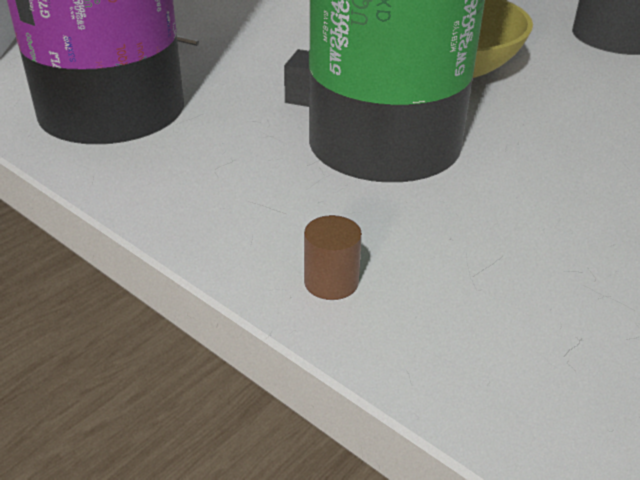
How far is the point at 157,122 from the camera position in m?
0.371

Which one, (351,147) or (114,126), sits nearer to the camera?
(351,147)

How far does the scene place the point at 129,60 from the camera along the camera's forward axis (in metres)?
0.343

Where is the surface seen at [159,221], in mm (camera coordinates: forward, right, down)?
(315, -68, -8)

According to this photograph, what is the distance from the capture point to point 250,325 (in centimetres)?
26.7

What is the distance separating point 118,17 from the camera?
0.329 meters

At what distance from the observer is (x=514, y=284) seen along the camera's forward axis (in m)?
0.286

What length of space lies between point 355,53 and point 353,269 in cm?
9.4

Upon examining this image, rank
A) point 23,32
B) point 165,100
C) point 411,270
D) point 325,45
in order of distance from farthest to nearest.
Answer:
1. point 165,100
2. point 23,32
3. point 325,45
4. point 411,270

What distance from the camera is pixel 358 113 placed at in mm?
323

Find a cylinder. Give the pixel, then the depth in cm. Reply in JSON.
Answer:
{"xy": [332, 257], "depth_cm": 26.5}

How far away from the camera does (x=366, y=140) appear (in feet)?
1.080

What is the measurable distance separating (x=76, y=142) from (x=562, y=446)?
0.262m

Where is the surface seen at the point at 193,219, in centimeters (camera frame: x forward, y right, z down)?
(31.6, -5.4, -0.9)

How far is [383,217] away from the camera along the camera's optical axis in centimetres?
31.9

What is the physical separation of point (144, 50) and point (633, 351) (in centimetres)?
24.6

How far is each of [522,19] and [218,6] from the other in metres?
0.206

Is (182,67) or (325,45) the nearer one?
(325,45)
